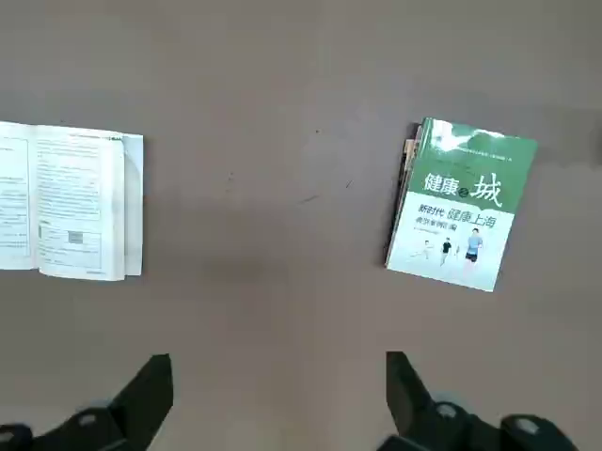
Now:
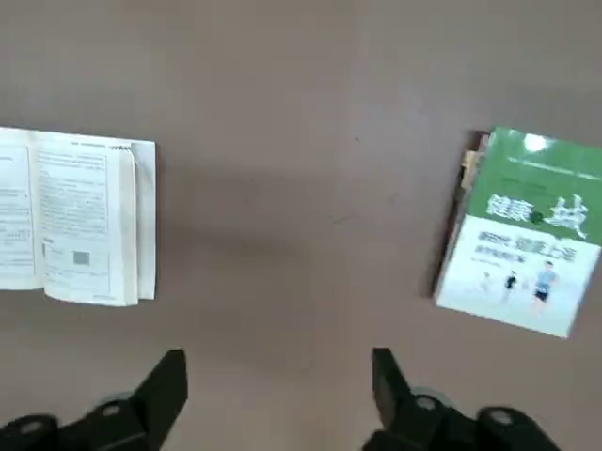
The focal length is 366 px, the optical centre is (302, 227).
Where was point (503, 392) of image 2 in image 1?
[448, 347]
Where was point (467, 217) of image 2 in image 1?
[409, 193]
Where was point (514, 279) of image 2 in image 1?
[448, 244]
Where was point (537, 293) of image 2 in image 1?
[468, 255]
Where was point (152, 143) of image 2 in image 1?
[141, 136]
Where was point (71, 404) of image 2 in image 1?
[60, 380]
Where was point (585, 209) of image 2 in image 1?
[499, 184]
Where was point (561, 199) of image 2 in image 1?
[481, 176]
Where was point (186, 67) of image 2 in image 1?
[171, 70]
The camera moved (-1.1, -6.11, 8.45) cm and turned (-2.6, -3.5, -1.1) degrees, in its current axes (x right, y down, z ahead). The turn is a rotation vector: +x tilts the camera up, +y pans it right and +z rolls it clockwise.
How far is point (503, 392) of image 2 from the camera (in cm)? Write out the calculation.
Same point in image 1: (448, 347)
Lens distortion: small
Corrected for the turn = (448, 347) rotated by (2.6, 3.5, 1.1) degrees = (470, 335)
Disparity in y = 335 - 392 = -57 px
Pixels from centre = 335 - 227 = 108 px
Depth = (focal length × move down - pixels from centre × move ahead) / disparity = (366 × (-6.11) - 108 × 8.45) / (-57) = (-2236.26 - 912.6) / (-57) = -3148.86 / (-57) = 55.2 cm
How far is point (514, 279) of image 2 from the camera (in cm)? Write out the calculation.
Same point in image 1: (448, 244)
Lens distortion: small
Corrected for the turn = (448, 244) rotated by (2.6, 3.5, 1.1) degrees = (474, 231)
Disparity in y = 231 - 279 = -48 px
Pixels from centre = 231 - 227 = 4 px
Depth = (focal length × move down - pixels from centre × move ahead) / disparity = (366 × (-6.11) - 4 × 8.45) / (-48) = (-2236.26 - 33.8) / (-48) = -2270.06 / (-48) = 47.3 cm
